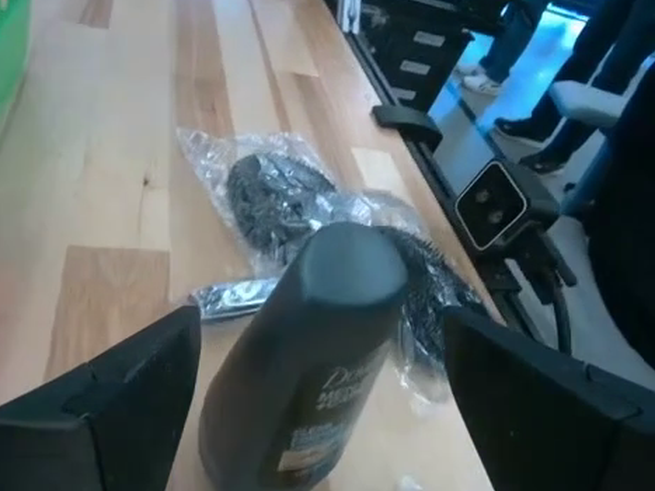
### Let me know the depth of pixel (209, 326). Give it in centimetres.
19.8 centimetres

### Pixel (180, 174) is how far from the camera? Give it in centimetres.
26.0 centimetres

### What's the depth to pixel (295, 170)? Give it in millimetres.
274 millimetres

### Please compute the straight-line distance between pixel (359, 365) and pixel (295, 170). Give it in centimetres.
18.9 centimetres

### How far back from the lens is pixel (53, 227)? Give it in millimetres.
205 millimetres

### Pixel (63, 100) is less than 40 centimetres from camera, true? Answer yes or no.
yes

